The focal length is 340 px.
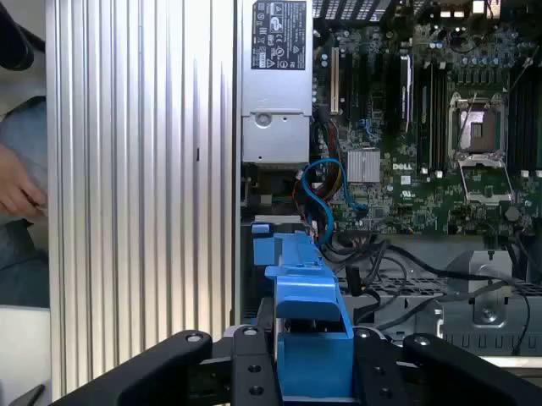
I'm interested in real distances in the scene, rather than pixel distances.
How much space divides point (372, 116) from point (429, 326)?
27.0cm

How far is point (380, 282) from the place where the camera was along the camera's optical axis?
1.441 ft

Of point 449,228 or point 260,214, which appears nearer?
point 260,214

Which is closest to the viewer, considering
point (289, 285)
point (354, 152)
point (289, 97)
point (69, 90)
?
point (289, 285)

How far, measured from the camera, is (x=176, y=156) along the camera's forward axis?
479 mm

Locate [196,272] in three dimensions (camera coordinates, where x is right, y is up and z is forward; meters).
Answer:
(-0.110, -0.096, 0.487)

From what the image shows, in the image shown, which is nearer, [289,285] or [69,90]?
[289,285]

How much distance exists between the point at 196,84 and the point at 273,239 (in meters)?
0.278

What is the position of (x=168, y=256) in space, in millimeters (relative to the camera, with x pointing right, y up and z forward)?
(-151, -73, 487)

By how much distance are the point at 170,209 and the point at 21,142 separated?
0.375 m

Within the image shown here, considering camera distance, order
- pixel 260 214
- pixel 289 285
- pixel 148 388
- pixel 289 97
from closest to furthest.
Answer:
pixel 148 388 < pixel 289 285 < pixel 289 97 < pixel 260 214

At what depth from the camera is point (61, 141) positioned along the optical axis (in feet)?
1.586

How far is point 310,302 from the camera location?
3.98 inches

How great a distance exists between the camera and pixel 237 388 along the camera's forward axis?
80 mm

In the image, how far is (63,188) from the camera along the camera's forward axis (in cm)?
48.4

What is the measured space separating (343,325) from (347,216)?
0.361 meters

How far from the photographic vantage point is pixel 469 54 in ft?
1.451

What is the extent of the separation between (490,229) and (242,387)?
1.587 feet

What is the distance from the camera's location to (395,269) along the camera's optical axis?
46.8 cm

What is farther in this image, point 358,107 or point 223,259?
point 223,259

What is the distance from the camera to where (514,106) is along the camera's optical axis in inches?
17.52

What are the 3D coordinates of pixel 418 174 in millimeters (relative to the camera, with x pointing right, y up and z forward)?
(200, 44, 453)

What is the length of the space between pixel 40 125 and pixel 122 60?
277mm
